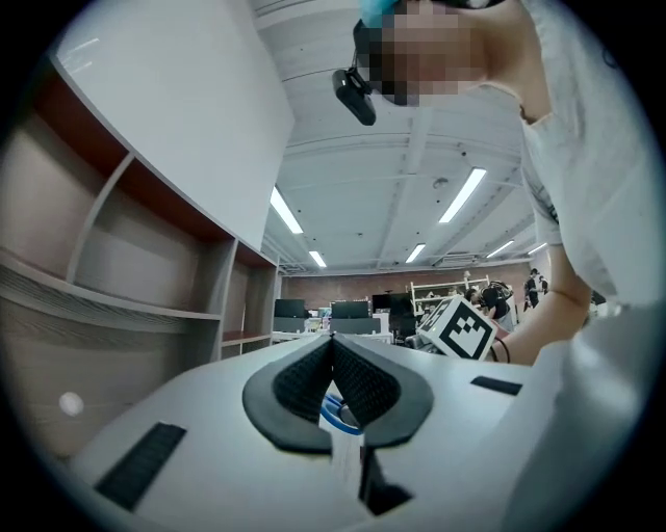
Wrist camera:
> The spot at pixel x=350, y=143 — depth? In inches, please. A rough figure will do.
62 inches
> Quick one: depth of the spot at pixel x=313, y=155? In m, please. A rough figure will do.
1.73 meters
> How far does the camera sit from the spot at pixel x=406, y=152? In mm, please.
1597 millimeters
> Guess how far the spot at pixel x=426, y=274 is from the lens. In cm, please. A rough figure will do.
472 centimeters
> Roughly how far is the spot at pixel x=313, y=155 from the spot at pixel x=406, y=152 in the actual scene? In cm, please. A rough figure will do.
115 centimeters
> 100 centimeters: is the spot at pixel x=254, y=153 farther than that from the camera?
no
